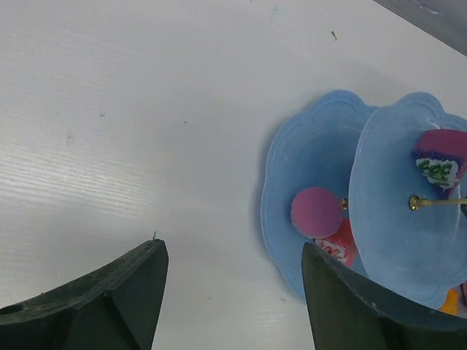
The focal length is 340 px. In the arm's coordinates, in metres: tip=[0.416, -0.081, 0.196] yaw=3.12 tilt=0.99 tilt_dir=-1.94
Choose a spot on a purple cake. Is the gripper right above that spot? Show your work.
Purple cake: at (443, 151)
Where the gripper would land: (149, 229)
Error right in the image ≈ 0.232 m
Error up in the image ≈ 0.073 m
Image right, in the arm's axes = (cos(yaw), sin(yaw)) = (cos(3.12), sin(3.12)) = (-1.000, 0.022)
Image up, in the arm's axes = (-sin(yaw), cos(yaw)) = (-0.022, -1.000)
Move = error right × image right + error up × image up = 0.232 × (-1.000, 0.022) + 0.073 × (-0.022, -1.000) = (-0.234, -0.068) m
Goal = tip + move = (0.416, -0.081) + (-0.234, -0.068) = (0.182, -0.149) m
Length of the move = √((-0.234)² + (-0.068)²) = 0.244 m
Lined up (within 0.02 m)? 0.244 ≥ 0.02, so no
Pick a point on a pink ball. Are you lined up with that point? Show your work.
Pink ball: at (316, 209)
Where the gripper would land: (149, 229)
Error right in the image ≈ 0.166 m
Error up in the image ≈ 0.022 m
Image right, in the arm's axes = (cos(yaw), sin(yaw)) = (cos(3.12), sin(3.12)) = (-1.000, 0.022)
Image up, in the arm's axes = (-sin(yaw), cos(yaw)) = (-0.022, -1.000)
Move = error right × image right + error up × image up = 0.166 × (-1.000, 0.022) + 0.022 × (-0.022, -1.000) = (-0.166, -0.018) m
Goal = tip + move = (0.416, -0.081) + (-0.166, -0.018) = (0.250, -0.099) m
Length of the move = √((-0.166)² + (-0.018)²) = 0.167 m
Lined up (within 0.02 m)? 0.167 ≥ 0.02, so no
